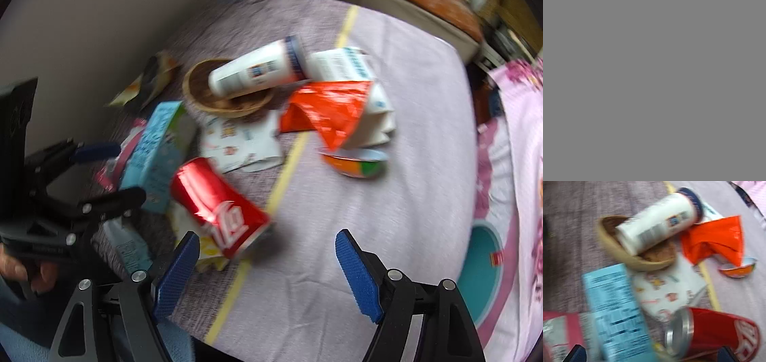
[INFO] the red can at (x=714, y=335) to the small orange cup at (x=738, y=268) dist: 133 mm.
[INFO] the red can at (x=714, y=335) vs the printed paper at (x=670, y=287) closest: The red can.
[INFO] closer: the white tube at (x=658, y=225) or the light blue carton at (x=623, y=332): The light blue carton.
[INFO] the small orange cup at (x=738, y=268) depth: 245 mm.
